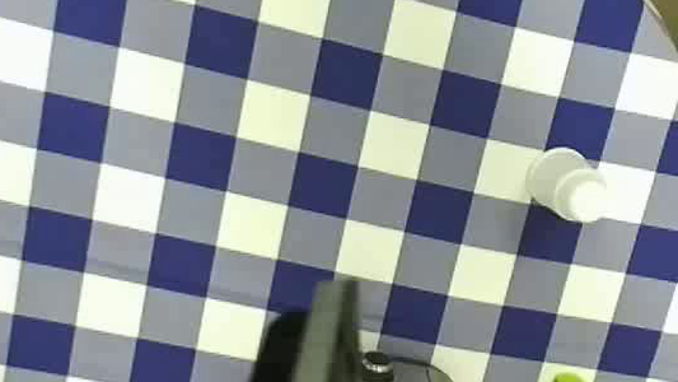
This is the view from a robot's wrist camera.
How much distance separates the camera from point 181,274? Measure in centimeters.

roughly 67.2 cm

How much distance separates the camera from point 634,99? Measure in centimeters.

roughly 65.0 cm

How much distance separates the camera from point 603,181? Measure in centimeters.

roughly 59.9 cm

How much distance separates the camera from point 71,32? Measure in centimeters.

roughly 63.4 cm

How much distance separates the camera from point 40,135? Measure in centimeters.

roughly 64.9 cm

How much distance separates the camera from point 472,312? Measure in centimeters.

roughly 68.2 cm

